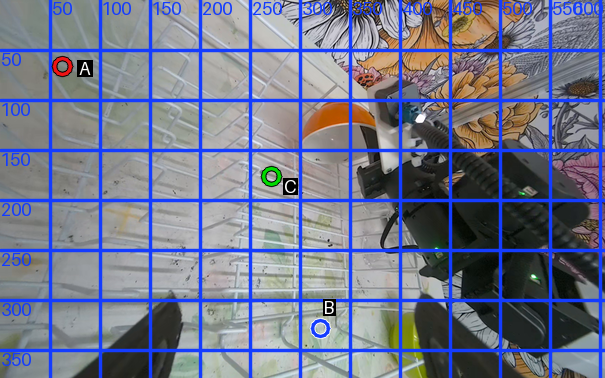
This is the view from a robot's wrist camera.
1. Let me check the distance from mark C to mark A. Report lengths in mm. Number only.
243
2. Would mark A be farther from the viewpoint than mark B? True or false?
False
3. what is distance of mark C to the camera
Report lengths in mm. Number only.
356
